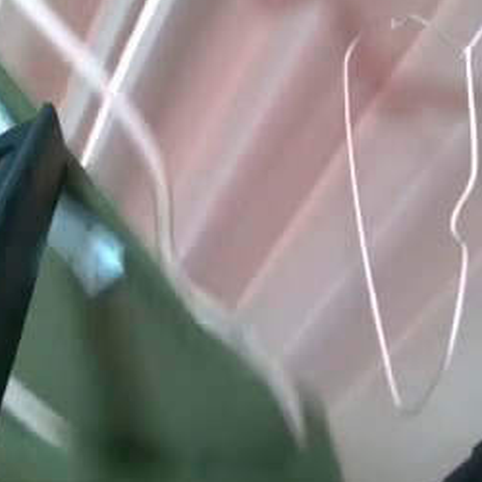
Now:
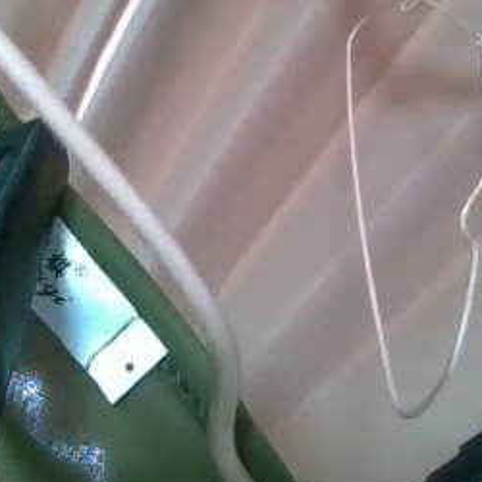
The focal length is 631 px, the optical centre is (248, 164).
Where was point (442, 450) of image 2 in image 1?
[458, 451]
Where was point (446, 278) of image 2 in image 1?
[452, 286]
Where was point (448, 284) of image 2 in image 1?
[454, 292]
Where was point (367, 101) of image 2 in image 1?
[367, 114]
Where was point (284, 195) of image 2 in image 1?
[290, 212]
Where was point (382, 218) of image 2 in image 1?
[386, 230]
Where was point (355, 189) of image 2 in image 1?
[358, 203]
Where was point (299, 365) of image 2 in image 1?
[314, 379]
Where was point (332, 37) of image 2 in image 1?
[328, 57]
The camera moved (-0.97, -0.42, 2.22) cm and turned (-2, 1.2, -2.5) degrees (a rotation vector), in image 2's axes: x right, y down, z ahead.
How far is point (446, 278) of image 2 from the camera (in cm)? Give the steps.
In image 1: (452, 286)
Lens distortion: small
Without the rotation = (452, 286) rotated by (2, -1.2, 2.5) degrees = (431, 271)
Disparity in x = 431 - 446 = -15 px
Pixels from centre = 431 - 248 = 183 px
Depth = (focal length * move right - pixels from centre * move ahead) / disparity = (631 * (-0.97) - 183 * 2.22) / (-15) = (-612.07 - 406.26) / (-15) = -1018.33 / (-15) = 67.9 cm
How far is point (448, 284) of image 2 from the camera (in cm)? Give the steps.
In image 1: (454, 292)
Lens distortion: small
Without the rotation = (454, 292) rotated by (2, -1.2, 2.5) degrees = (433, 277)
Disparity in x = 433 - 448 = -15 px
Pixels from centre = 433 - 248 = 185 px
Depth = (focal length * move right - pixels from centre * move ahead) / disparity = (631 * (-0.97) - 185 * 2.22) / (-15) = (-612.07 - 410.7) / (-15) = -1022.77 / (-15) = 68.2 cm
